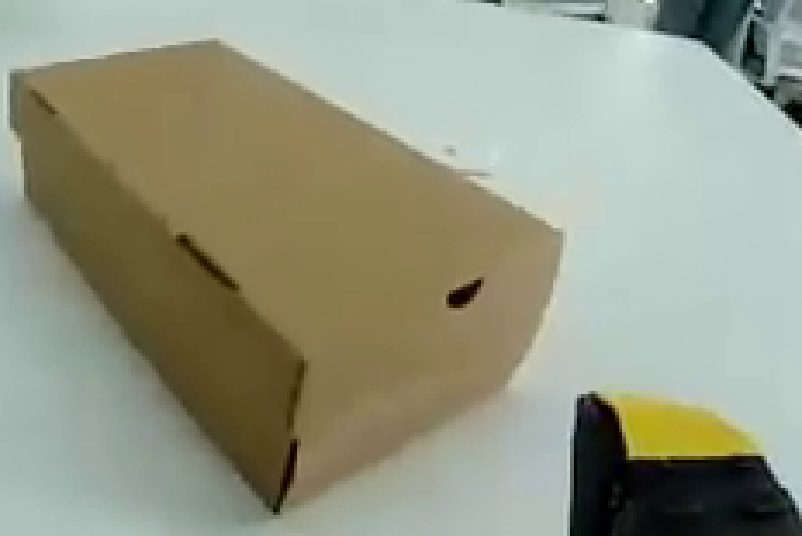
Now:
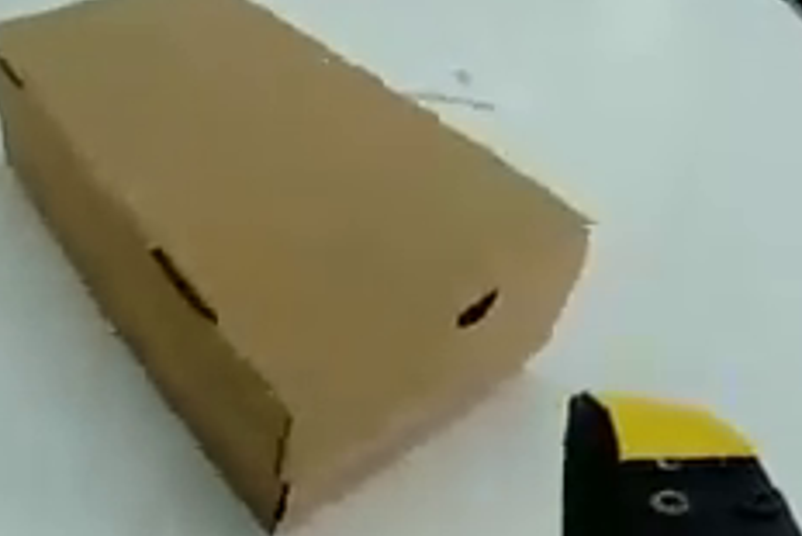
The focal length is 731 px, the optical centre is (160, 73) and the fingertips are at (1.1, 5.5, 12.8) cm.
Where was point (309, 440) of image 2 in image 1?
[324, 390]
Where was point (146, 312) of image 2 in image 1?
[162, 307]
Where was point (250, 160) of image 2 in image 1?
[262, 175]
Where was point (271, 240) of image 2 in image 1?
[282, 232]
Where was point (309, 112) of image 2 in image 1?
[311, 143]
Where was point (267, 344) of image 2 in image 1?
[283, 303]
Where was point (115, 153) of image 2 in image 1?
[140, 161]
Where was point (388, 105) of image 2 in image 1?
[380, 142]
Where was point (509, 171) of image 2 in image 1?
[486, 193]
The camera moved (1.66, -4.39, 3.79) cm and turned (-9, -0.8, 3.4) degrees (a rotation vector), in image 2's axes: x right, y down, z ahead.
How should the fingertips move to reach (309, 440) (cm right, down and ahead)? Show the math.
Match in image 1: (324, 390)
Lens distortion: large, but it has little effect on this depth
Corrected for the turn = (324, 390) rotated by (9, 0.8, -3.4) degrees = (340, 252)
Shift in y = 252 - 440 = -188 px
Pixels from centre = 252 - 73 = 179 px
Depth = (focal length * move down - pixels from centre * move ahead) / shift = (731 * (-4.39) - 179 * 3.79) / (-188) = (-3209.09 - 678.41) / (-188) = -3887.5 / (-188) = 20.7 cm
Right of the camera ≈ 4.7 cm
Down from the camera ≈ 11.6 cm
From the fingertips = (right, down, depth) - fingertips = (4.7, 11.6, 20.7) - (1.1, 5.5, 12.8) = (3.6, 6.1, 7.9) cm
Is that point where the fingertips would close? no
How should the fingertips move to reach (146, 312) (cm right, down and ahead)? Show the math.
Match in image 1: (162, 307)
Lens distortion: small
Corrected for the turn = (162, 307) rotated by (9, 0.8, -3.4) degrees = (182, 185)
Shift in y = 185 - 312 = -127 px
Pixels from centre = 185 - 73 = 112 px
Depth = (focal length * move down - pixels from centre * move ahead) / shift = (731 * (-4.39) - 112 * 3.79) / (-127) = (-3209.09 - 424.48) / (-127) = -3633.57 / (-127) = 28.6 cm
Right of the camera ≈ -0.5 cm
Down from the camera ≈ 9.7 cm
From the fingertips = (right, down, depth) - fingertips = (-0.5, 9.7, 28.6) - (1.1, 5.5, 12.8) = (-1.6, 4.2, 15.8) cm
Is that point where the fingertips would close? no
